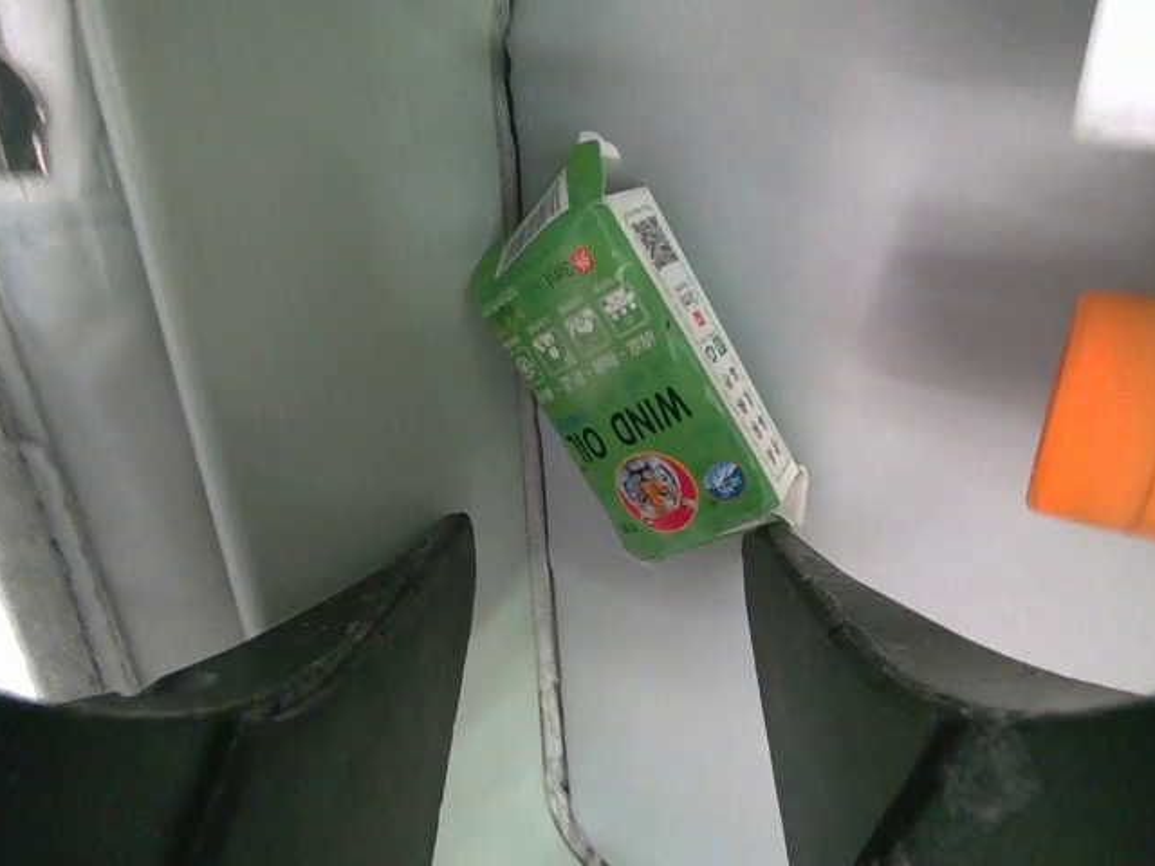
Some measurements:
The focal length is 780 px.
1. The green box width?
[A] 1.7 cm
[B] 0.9 cm
[C] 6.6 cm
[D] 3.4 cm
[D] 3.4 cm
2. How far away does the green box sit from the point where this was shot?
[A] 2.6 cm
[B] 12.5 cm
[C] 5.7 cm
[B] 12.5 cm
